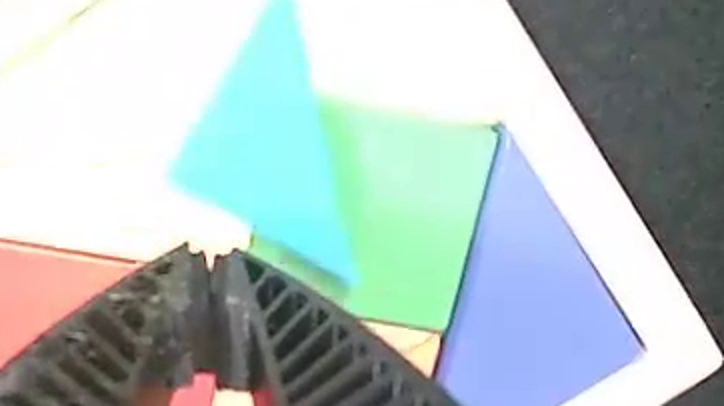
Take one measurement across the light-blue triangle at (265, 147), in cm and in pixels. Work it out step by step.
Real size: about 2.7 cm
Edge pixels: (168, 171), (326, 133)
Apparent size = sqrt((326 - 168)^2 + (171 - 133)^2) = 163 px
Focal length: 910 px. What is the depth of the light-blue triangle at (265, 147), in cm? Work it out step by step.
Distance from the camera = focal length * real size / apparent size = 910 * 2.7 / 163 = 15.1 cm
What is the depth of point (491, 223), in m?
0.159
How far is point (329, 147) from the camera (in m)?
0.154
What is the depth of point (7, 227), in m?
0.155
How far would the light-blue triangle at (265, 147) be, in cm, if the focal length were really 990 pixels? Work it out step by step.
Distance from the camera = focal length * real size / apparent size = 990 * 2.7 / 163 = 16.4 cm
